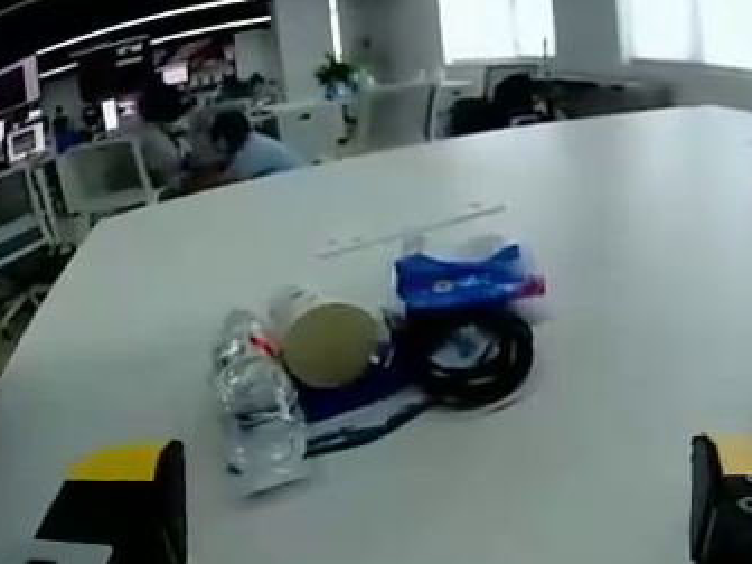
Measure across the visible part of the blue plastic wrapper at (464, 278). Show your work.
Actual size ~ 12.3 cm
Endpoints: (398, 285), (529, 272)
Size in the image = sqrt((529 - 398)**2 + (285 - 272)**2) = 132 px
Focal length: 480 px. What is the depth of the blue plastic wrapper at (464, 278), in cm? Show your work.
Depth = focal length * actual size / size in the image = 480 * 12.3 / 132 = 44.7 cm
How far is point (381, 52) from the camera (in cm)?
567.7
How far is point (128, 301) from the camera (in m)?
0.542
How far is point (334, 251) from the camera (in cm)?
62.7
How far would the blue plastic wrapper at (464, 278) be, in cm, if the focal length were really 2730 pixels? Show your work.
Depth = focal length * actual size / size in the image = 2730 * 12.3 / 132 = 254.4 cm
